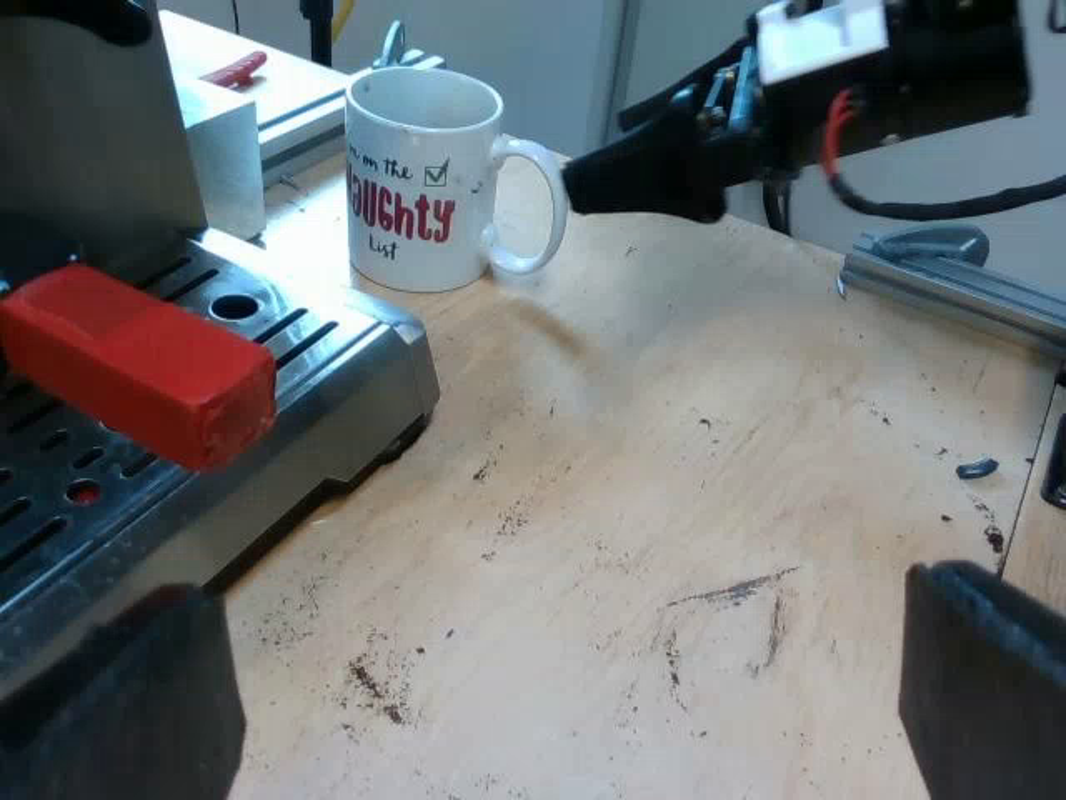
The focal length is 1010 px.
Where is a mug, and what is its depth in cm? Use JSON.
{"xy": [417, 184], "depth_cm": 51.4}
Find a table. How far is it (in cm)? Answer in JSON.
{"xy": [700, 500], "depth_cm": 45.0}
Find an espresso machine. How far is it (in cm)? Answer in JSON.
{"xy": [92, 142], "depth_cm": 38.9}
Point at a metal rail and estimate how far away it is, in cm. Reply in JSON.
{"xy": [958, 284], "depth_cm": 60.2}
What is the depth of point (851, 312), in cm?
59.6
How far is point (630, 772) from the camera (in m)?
0.34
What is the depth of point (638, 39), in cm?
131.9
